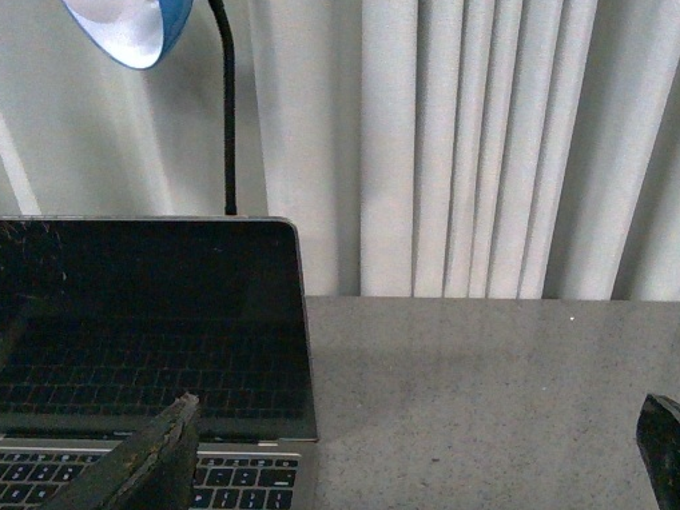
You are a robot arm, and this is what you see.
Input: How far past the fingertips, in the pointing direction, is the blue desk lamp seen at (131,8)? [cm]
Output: 32.1 cm
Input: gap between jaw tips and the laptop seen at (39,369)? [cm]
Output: 36.7 cm
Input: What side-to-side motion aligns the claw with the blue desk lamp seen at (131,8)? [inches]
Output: 6.6 in to the left
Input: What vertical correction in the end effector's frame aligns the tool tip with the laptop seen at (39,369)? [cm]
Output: 16.5 cm down
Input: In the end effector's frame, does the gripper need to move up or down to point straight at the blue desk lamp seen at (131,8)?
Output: up
